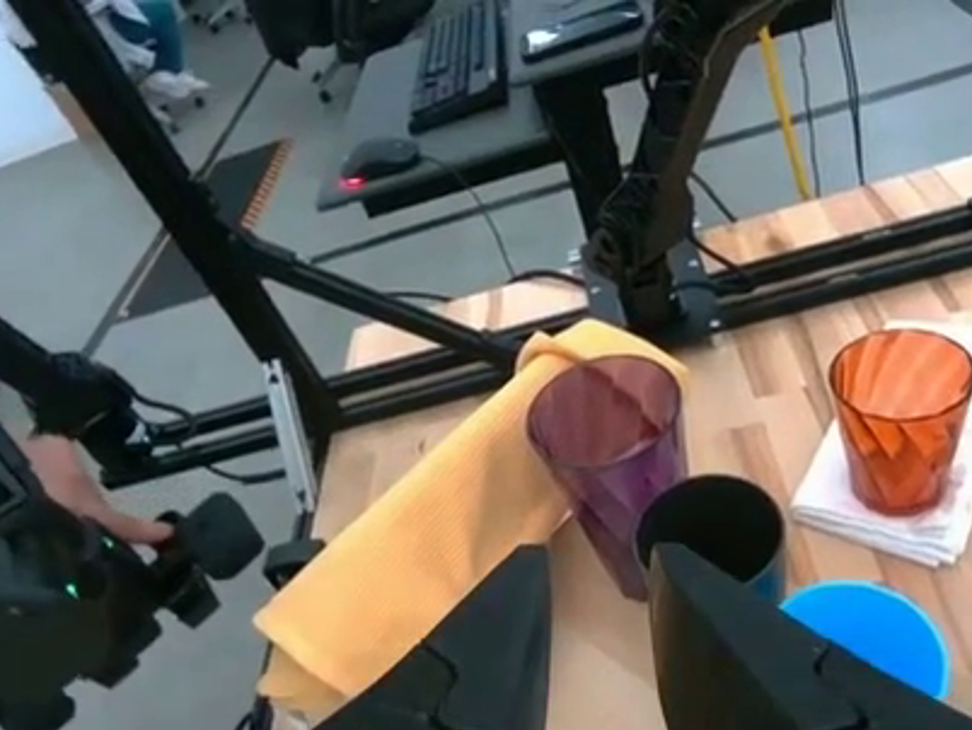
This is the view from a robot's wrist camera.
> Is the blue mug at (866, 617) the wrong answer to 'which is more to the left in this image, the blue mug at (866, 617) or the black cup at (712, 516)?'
yes
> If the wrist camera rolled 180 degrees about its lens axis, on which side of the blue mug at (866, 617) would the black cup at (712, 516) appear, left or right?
right
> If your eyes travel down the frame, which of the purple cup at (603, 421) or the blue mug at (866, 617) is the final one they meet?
the blue mug
